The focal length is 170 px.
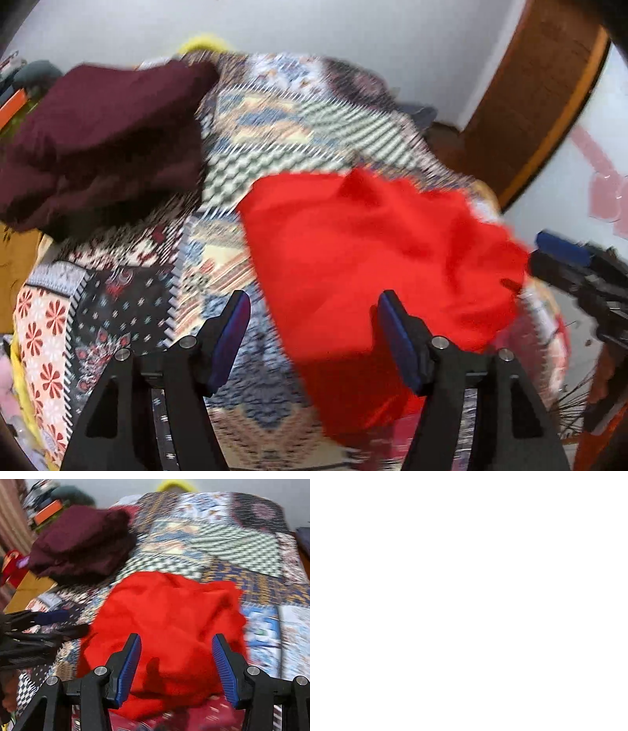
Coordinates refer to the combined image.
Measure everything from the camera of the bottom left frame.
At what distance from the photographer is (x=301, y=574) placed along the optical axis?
32.4cm

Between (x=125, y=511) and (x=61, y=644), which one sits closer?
(x=61, y=644)

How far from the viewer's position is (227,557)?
39.3 centimetres

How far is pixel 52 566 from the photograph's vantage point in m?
0.40

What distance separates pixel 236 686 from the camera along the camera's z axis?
66 mm

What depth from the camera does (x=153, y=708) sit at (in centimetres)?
15.5

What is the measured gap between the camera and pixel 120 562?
42.5 cm

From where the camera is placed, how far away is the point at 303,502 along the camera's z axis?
2.534 ft

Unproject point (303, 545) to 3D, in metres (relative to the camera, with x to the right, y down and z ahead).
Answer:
(1.072, -0.429, 0.830)

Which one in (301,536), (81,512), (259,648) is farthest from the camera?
(301,536)

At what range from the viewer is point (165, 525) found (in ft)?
1.73

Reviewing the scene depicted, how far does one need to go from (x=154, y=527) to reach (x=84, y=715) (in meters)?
0.58

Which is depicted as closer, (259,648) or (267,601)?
(259,648)

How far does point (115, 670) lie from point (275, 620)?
251 mm

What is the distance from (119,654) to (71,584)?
0.45 m

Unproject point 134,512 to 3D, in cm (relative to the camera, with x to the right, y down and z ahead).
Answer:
(-8.7, -35.4, 58.9)

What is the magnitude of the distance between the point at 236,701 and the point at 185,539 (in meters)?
0.47
